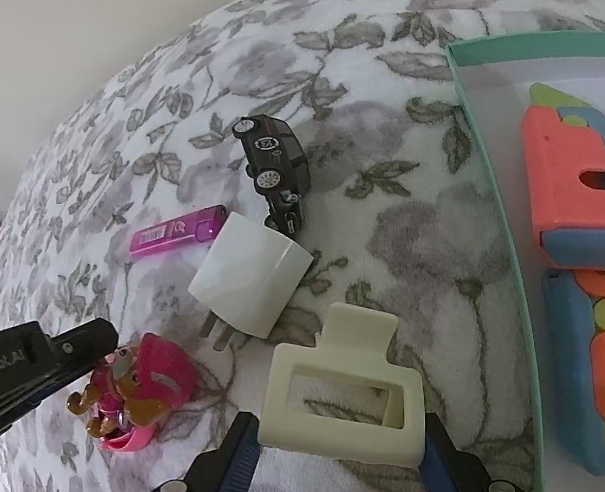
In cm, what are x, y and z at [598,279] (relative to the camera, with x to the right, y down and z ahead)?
(8.9, 0.5, 8.3)

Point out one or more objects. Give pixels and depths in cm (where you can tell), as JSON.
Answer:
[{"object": "pink toy", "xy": [139, 387], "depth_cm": 14.1}, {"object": "cream clip", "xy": [342, 384]}]

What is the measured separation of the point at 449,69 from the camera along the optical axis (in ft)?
0.562

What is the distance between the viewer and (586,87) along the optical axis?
128mm

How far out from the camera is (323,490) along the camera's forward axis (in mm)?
117

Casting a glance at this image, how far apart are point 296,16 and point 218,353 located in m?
0.276

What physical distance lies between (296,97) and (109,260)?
0.177 metres

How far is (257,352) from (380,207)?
0.084m

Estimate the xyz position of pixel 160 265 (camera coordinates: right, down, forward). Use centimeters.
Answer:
(-8.8, 0.9, 21.3)

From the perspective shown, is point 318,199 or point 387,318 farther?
point 318,199

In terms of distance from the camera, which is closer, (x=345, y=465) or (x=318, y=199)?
(x=345, y=465)

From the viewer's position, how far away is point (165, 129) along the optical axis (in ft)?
0.942

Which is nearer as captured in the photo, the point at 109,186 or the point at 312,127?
the point at 312,127

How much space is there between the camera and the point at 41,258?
0.349m

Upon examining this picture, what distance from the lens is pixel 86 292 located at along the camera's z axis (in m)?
0.254

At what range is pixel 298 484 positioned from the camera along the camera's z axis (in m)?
0.122

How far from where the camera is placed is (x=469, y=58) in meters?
0.142

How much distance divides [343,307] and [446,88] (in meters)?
0.132
